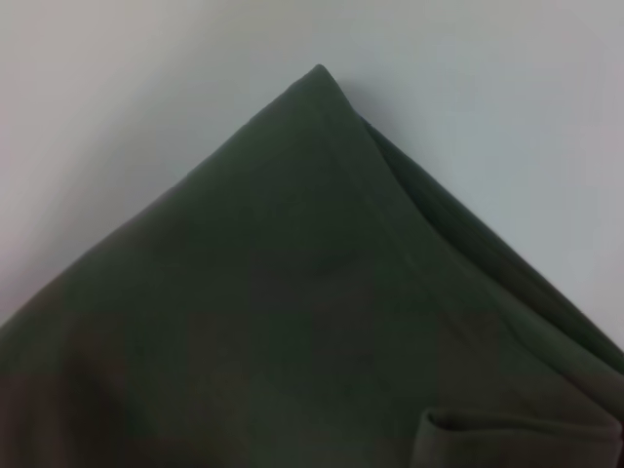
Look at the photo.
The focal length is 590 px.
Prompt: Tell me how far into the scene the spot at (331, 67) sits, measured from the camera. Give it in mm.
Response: 295 millimetres

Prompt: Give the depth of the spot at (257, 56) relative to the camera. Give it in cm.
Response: 30.2 centimetres

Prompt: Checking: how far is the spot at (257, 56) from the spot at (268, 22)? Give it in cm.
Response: 1.9 centimetres

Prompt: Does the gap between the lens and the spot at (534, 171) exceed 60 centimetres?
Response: no

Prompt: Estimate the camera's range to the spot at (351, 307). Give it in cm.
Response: 25.6 centimetres

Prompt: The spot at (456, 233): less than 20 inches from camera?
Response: yes

